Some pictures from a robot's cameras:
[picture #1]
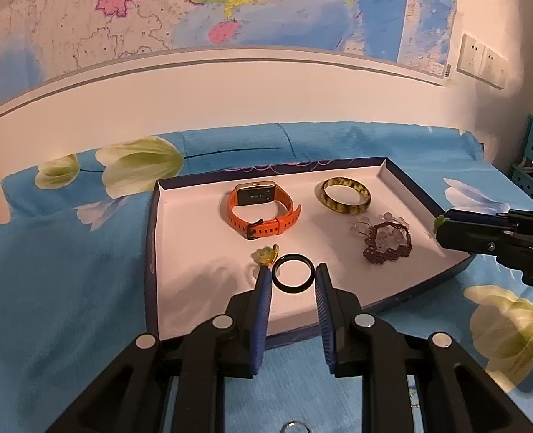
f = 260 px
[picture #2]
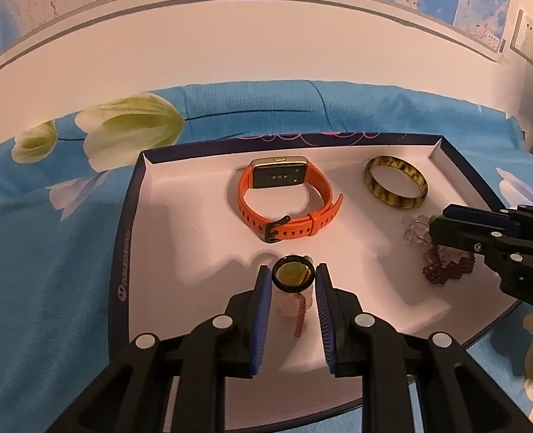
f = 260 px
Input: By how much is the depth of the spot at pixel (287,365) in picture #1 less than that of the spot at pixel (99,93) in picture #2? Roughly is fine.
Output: 2 in
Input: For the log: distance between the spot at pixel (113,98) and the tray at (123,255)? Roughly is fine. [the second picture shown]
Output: 7 in
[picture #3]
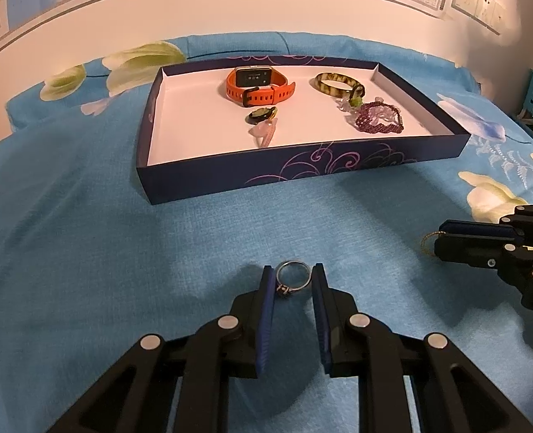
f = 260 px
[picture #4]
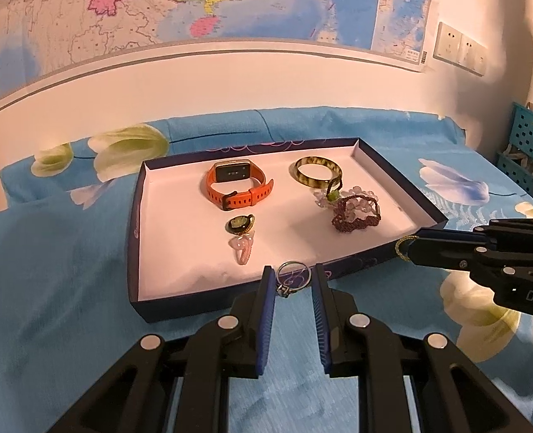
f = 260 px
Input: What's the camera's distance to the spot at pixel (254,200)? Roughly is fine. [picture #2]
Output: 7 in
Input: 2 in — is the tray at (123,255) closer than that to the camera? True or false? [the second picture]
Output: false
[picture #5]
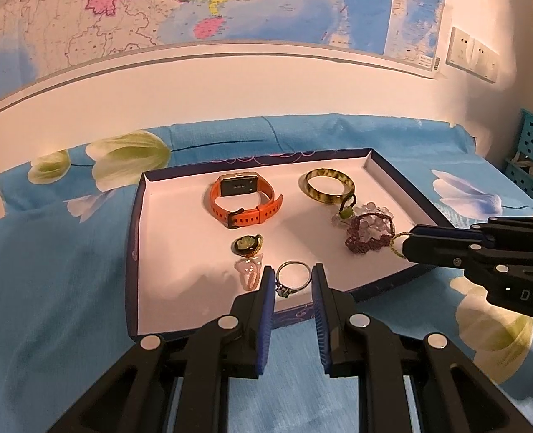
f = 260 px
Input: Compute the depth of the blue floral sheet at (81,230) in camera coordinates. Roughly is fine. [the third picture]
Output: 6 in
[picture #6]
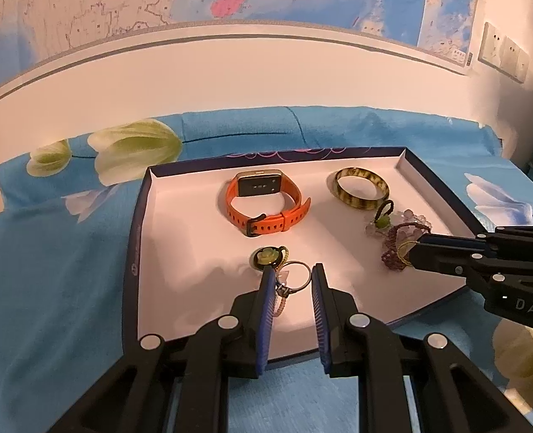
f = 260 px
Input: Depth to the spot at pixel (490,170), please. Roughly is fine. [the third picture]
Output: 8 in
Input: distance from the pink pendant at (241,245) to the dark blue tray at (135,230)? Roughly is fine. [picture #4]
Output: 4 in
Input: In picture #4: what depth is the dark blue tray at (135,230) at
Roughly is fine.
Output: 8 in
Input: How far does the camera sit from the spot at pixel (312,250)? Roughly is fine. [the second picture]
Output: 6 in
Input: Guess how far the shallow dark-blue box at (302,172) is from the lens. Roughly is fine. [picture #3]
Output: 7 in
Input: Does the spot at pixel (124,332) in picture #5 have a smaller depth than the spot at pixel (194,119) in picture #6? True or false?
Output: true
